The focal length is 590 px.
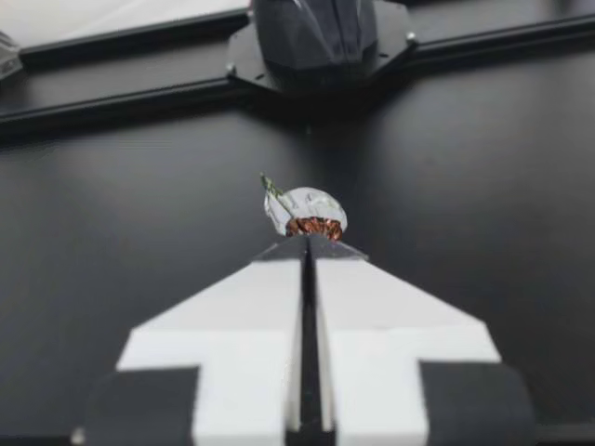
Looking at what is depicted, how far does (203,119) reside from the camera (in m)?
0.601

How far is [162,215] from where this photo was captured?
0.502 metres

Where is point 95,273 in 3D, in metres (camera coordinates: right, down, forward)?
(-0.173, 0.042, 0.465)

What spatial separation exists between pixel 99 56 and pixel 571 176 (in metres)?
0.586

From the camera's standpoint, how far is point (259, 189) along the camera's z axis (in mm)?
505

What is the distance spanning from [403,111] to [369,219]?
0.475 feet

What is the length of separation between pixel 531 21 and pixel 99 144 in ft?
1.537

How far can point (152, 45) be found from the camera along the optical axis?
2.455 ft

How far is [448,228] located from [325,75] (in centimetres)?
22.2

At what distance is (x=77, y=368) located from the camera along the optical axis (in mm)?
400

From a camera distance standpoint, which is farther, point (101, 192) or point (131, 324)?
point (101, 192)

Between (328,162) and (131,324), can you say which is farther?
(328,162)

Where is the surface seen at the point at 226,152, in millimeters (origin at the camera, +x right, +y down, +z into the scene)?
(-83, -62, 551)

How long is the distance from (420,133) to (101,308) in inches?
11.76

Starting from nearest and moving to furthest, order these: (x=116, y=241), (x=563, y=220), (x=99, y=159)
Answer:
(x=563, y=220) → (x=116, y=241) → (x=99, y=159)

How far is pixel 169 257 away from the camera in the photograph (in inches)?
18.22

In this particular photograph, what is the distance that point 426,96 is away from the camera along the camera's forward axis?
560mm

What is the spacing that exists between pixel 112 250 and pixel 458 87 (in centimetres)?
34.5

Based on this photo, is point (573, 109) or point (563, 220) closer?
point (563, 220)

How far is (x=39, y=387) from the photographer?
0.394 m

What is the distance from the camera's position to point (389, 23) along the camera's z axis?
0.630m

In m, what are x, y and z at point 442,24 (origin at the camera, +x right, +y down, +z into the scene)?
(0.141, -0.217, 0.657)

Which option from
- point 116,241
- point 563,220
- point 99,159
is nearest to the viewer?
point 563,220
